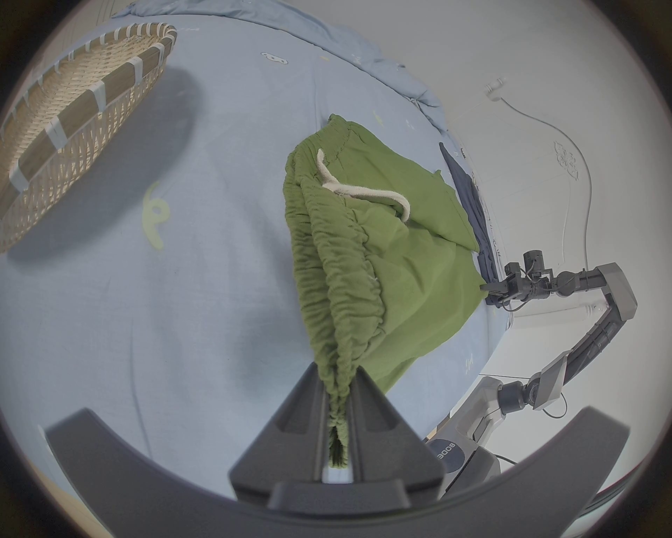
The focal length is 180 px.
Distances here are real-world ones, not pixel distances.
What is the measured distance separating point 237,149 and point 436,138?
0.791 m

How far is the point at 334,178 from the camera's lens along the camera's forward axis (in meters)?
0.148

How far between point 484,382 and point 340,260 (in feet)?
1.972

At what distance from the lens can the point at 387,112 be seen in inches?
14.10

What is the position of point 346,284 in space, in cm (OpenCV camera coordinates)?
(0.4, 0.7, 8.1)

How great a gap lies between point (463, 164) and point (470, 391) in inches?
40.65

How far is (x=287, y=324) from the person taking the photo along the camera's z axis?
13.3cm

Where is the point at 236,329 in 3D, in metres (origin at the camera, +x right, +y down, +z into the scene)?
(-0.070, 0.042, 0.112)

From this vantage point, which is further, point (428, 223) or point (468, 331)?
point (468, 331)

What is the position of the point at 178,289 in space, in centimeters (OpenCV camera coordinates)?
(-10.5, 1.3, 9.6)

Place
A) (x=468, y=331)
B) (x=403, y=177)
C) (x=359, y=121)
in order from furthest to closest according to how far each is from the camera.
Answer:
(x=468, y=331) > (x=359, y=121) > (x=403, y=177)

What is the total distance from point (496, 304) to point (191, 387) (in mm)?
652

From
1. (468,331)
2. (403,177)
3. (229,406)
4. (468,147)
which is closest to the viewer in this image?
(229,406)

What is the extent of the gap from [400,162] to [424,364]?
0.290 m

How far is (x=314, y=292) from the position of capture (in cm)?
8.3

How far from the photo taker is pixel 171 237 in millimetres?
98

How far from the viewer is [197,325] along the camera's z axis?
9.9 centimetres

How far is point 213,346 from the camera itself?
101 mm

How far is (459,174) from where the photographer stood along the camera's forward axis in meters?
0.575

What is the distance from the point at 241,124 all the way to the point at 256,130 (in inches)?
0.67

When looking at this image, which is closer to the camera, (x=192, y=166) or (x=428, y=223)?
(x=192, y=166)

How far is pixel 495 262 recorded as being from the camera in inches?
25.61

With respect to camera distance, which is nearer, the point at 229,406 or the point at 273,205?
the point at 229,406
